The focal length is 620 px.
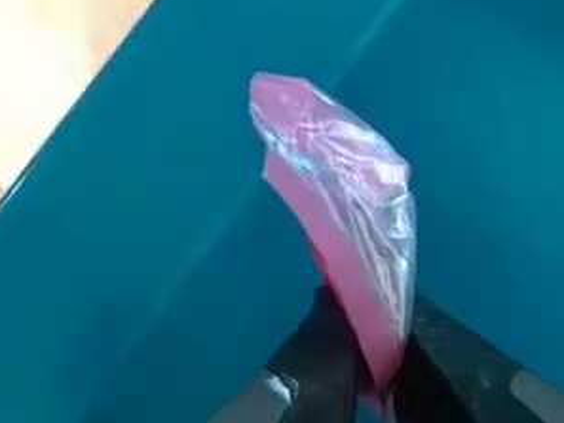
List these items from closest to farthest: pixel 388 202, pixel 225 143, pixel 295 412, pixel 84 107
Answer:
pixel 295 412, pixel 388 202, pixel 84 107, pixel 225 143

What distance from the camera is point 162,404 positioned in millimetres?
175

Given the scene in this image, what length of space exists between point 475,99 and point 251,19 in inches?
2.56

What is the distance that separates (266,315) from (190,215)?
0.112ft

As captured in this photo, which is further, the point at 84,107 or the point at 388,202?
the point at 84,107

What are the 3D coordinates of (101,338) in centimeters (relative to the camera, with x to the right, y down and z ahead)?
(-4.8, 3.4, 16.9)

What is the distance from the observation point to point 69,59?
20.7cm

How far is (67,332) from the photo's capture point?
0.513 feet

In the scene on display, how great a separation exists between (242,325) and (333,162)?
0.08 metres

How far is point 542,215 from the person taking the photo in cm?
15.3

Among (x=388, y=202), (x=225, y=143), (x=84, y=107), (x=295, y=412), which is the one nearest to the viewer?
(x=295, y=412)

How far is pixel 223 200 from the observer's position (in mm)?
173

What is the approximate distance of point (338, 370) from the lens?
0.07m

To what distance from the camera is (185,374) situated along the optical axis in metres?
0.17

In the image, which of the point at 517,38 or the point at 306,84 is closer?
the point at 306,84

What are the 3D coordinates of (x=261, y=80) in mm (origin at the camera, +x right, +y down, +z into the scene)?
(-3, -23, 111)

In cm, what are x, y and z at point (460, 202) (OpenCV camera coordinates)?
(4.7, -0.2, 16.0)

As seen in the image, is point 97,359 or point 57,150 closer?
point 57,150

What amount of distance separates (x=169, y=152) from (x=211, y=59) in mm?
24

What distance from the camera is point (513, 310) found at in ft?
0.50

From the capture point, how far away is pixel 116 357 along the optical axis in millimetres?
178

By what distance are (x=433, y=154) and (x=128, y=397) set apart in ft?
0.36

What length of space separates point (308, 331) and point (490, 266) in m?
0.08
